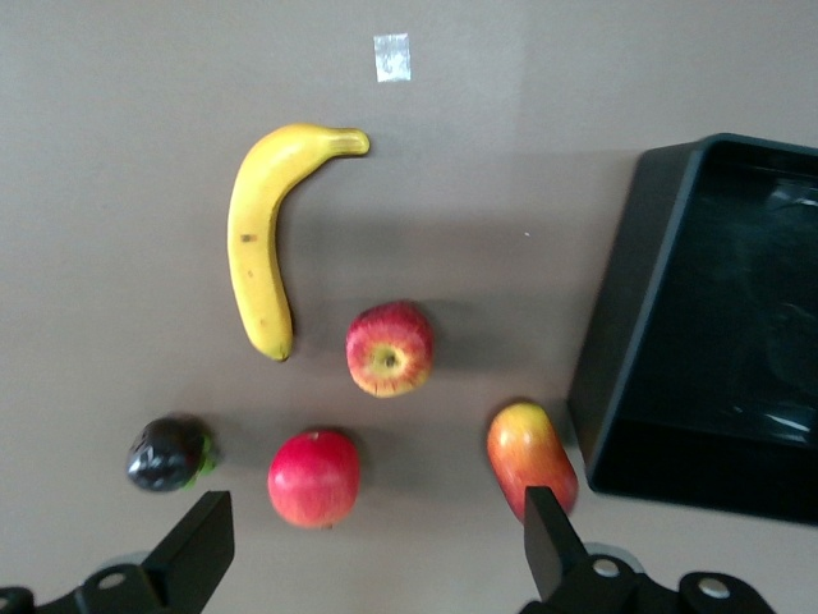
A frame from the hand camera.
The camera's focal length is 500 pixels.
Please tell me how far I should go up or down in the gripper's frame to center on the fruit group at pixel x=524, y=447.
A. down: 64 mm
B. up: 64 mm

A

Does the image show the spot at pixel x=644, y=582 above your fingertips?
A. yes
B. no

B

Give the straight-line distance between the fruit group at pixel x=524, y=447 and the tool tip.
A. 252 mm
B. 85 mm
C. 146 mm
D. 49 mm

A

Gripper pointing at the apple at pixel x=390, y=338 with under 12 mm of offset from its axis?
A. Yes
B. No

B

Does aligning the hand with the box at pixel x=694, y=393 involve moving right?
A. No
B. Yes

B

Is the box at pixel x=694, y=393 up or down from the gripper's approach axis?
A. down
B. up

A

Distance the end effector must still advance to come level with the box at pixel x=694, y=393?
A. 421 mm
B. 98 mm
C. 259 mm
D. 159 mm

C

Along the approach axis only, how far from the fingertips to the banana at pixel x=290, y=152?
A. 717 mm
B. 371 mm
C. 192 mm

C

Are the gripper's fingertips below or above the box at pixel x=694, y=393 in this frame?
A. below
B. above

A

